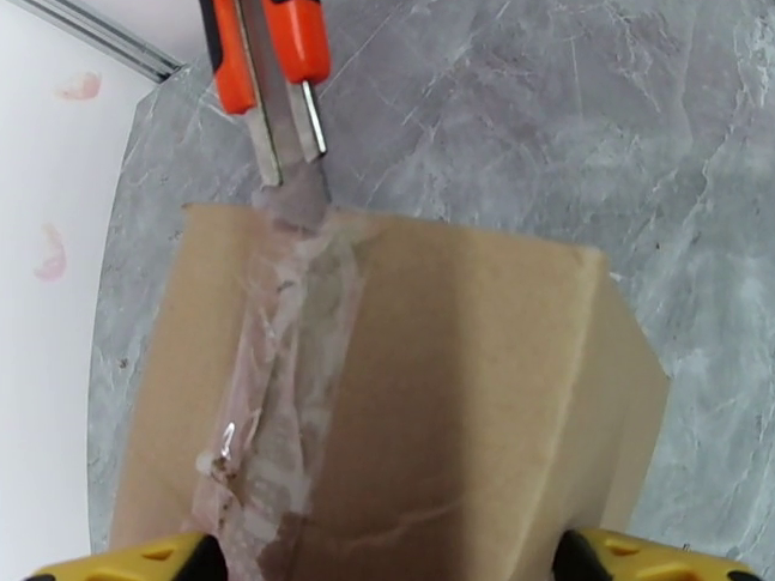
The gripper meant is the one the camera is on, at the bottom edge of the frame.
Looking at the image, how far left or right of the fingertips is the knife at (273,43) in cm?
Answer: 2.9 cm left
To aim the TCP right at the box at (441,391), is that up or down in the image?
Answer: up
Along the approach axis, how far is the knife at (273,43) ahead of the jaws in cm?
Answer: roughly 5.8 cm
Which side of the fingers is the box at (441,391) on, and how far over in cm?
Answer: 0.6 cm right
